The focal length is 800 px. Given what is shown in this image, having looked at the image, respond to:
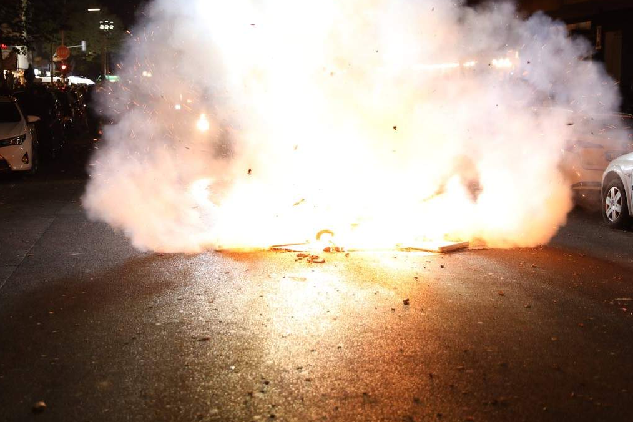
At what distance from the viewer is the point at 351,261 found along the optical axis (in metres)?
8.11

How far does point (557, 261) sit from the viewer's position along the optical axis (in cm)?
817

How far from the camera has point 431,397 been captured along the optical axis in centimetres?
443

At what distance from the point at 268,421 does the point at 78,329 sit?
2.24m

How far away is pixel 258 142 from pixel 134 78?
14.2 feet

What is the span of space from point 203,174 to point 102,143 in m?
11.7

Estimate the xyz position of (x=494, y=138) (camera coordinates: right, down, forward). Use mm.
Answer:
(2485, -1015, 11090)

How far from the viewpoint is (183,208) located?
35.7 feet

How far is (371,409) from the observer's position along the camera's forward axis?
4.28 meters

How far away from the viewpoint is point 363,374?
4797 millimetres

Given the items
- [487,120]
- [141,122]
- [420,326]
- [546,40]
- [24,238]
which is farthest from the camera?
[141,122]

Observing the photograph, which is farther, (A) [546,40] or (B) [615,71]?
(B) [615,71]

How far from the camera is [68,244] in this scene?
9080 millimetres

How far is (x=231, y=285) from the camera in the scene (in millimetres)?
7037

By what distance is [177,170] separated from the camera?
15946 millimetres

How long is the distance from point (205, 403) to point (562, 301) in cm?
343

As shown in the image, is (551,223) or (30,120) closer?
(551,223)

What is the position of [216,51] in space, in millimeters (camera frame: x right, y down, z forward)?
(-1657, -2638, 13105)

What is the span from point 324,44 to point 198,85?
4.39 m

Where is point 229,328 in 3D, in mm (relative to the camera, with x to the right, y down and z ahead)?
(-631, 847, 5779)

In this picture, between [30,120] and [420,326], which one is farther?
[30,120]

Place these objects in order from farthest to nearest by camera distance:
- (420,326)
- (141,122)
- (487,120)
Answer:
1. (141,122)
2. (487,120)
3. (420,326)

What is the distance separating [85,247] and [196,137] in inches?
431
